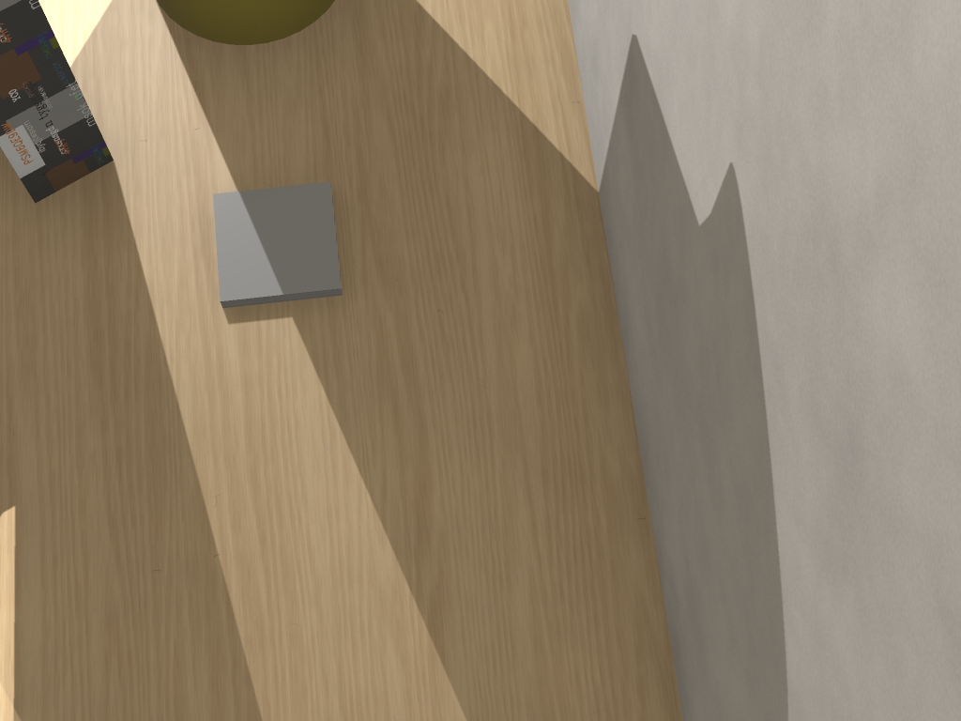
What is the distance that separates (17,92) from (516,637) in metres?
0.266

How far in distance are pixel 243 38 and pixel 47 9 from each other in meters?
0.087

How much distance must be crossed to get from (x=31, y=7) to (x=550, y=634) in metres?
0.283

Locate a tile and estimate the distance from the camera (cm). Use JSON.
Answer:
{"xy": [276, 245], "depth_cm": 54.5}

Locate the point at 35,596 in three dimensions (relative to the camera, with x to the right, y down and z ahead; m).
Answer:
(-0.162, 0.086, 0.501)

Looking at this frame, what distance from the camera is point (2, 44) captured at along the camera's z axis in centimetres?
46.9

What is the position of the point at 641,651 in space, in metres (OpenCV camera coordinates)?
(0.058, 0.105, 0.498)

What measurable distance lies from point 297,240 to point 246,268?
0.023 metres

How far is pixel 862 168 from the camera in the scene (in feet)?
0.821

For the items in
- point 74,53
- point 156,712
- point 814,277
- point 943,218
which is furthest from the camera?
point 74,53

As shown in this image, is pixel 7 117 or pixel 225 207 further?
pixel 225 207

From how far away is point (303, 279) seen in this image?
0.540 m

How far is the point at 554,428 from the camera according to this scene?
0.527 meters

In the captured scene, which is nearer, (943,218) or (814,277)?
(943,218)

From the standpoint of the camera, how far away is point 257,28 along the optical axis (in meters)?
0.575

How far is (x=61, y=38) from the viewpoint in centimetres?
58.5

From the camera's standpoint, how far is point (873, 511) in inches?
10.37

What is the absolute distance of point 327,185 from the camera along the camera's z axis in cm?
55.5
